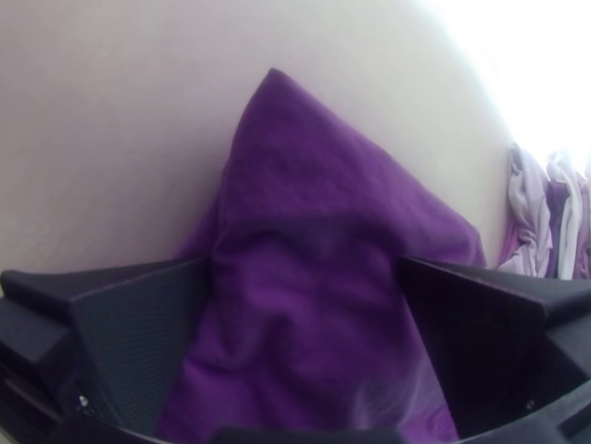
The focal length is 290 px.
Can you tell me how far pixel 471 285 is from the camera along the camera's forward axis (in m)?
0.060

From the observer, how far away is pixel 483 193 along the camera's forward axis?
0.921 ft

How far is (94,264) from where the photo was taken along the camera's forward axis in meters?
0.099

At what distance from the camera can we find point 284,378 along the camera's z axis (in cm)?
9.2

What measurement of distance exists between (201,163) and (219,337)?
7.3cm

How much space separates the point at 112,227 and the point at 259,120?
0.243 feet

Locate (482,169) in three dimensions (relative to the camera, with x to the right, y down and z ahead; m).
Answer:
(0.211, -0.055, 0.278)

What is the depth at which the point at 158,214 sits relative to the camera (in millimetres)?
113

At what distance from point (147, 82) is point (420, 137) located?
0.195m

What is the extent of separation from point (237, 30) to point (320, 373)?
0.159m

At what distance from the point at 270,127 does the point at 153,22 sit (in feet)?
0.291

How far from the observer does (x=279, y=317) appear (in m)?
0.090

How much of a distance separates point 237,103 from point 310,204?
7.3 centimetres

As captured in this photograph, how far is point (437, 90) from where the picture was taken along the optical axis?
227mm

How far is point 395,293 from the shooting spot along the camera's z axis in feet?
0.314

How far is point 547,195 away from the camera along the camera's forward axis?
0.989 ft

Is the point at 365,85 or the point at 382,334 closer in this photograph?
the point at 382,334

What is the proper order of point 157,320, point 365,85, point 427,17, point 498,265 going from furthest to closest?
point 498,265 > point 427,17 > point 365,85 > point 157,320

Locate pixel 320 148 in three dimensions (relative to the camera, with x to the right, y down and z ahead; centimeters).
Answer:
(0.8, -2.2, 8.8)

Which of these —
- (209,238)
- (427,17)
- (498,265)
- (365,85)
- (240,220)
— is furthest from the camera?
(498,265)

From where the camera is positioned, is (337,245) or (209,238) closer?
(337,245)

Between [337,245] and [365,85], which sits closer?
[337,245]

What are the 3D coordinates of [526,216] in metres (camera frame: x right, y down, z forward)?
(0.313, 0.003, 0.307)
